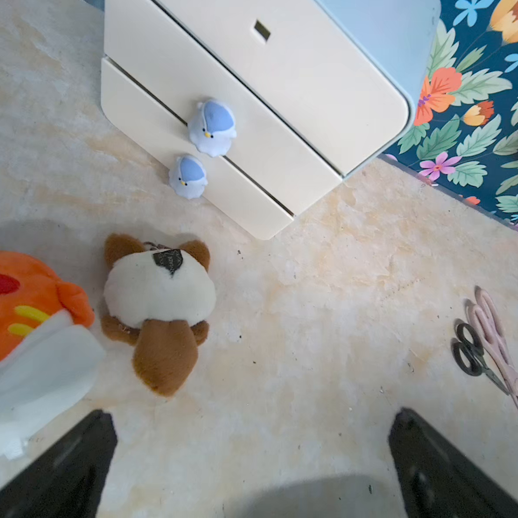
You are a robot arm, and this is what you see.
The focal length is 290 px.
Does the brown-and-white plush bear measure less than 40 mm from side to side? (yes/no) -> no
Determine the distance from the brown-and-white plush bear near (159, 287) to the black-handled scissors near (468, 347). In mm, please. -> Approximately 396 mm.
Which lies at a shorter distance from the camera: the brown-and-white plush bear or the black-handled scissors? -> The brown-and-white plush bear, I think.
